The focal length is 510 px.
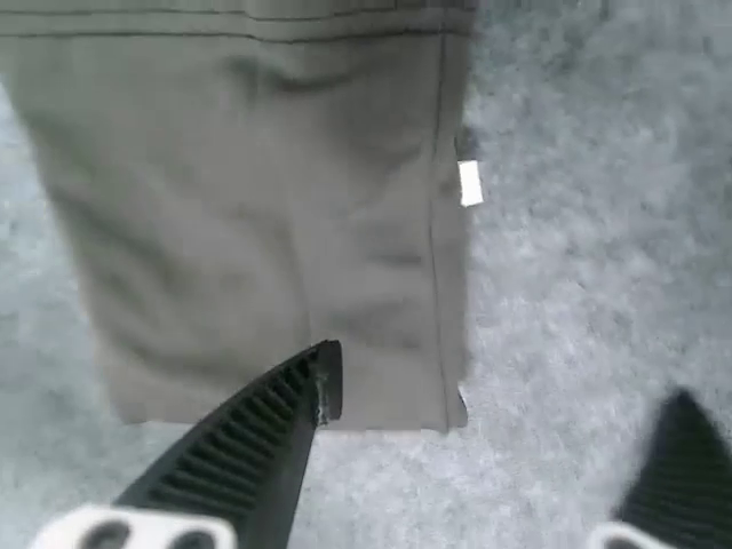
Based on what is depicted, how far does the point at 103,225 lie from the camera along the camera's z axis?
0.212 metres

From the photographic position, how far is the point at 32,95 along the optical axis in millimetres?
200

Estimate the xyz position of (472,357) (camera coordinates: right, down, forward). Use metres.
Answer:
(0.039, 0.033, 0.209)

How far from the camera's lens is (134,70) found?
192 mm

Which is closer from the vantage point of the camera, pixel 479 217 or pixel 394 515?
pixel 479 217

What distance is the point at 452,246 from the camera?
0.195 meters

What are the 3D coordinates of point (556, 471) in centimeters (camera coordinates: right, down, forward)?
(7.7, 8.4, 22.0)

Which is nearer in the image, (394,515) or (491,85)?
(491,85)

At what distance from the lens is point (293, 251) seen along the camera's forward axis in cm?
20.4

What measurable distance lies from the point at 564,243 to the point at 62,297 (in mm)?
210

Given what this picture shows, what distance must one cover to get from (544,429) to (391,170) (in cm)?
12.4

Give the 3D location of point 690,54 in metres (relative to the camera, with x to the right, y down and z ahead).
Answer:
(0.101, -0.071, 0.166)

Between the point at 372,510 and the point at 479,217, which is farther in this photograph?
the point at 372,510

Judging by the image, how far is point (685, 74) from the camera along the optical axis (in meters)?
0.167

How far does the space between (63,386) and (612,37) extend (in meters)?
0.266

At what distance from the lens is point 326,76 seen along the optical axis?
0.601 ft

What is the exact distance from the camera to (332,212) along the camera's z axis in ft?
0.648

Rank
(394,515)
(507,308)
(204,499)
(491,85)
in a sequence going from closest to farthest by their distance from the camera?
1. (204,499)
2. (491,85)
3. (507,308)
4. (394,515)

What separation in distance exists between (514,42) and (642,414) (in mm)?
150

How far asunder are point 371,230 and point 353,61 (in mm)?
60

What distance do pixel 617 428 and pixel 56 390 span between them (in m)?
0.249

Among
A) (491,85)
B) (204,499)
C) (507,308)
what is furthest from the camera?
(507,308)

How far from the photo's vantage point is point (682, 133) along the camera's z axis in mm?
173
